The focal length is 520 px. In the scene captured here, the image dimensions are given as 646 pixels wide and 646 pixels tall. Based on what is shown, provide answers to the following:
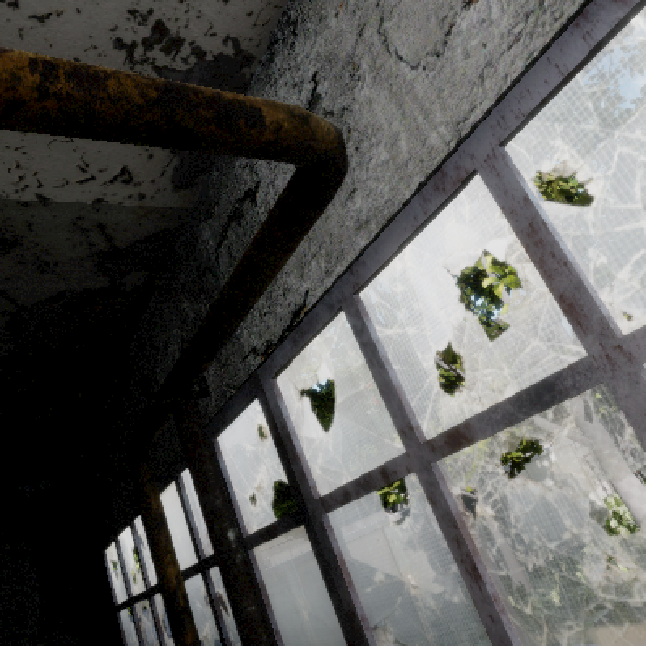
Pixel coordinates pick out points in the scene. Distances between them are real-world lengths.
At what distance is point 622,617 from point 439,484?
384 inches

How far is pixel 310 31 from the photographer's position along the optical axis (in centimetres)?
347

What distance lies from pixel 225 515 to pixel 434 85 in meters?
2.32

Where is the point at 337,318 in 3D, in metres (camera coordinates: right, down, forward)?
(0.10, -0.03, 3.69)

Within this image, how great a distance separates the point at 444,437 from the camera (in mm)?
2898

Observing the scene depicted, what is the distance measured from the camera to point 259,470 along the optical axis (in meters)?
19.3

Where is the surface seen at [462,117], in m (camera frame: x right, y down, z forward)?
(0.68, -1.00, 2.60)

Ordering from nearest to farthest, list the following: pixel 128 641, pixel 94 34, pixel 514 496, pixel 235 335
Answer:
pixel 94 34, pixel 235 335, pixel 128 641, pixel 514 496

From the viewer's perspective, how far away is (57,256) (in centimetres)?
499

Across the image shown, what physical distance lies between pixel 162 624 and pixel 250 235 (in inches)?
257

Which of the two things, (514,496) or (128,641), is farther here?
(514,496)

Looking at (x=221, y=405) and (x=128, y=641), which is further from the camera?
(x=128, y=641)

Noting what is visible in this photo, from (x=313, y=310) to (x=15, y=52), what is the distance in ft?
9.72

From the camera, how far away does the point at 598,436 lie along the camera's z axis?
8030 mm

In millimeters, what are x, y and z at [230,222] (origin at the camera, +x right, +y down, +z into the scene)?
(-807, -863, 4555)

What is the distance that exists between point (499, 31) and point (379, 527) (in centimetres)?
1423

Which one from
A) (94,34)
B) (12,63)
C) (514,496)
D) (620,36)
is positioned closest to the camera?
(12,63)

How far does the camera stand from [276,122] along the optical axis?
1154mm

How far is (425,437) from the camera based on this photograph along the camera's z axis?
121 inches

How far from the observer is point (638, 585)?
11.6 m

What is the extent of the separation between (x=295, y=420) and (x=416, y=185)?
2.22 metres

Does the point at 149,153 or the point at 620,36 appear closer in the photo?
the point at 620,36

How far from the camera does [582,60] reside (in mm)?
2181
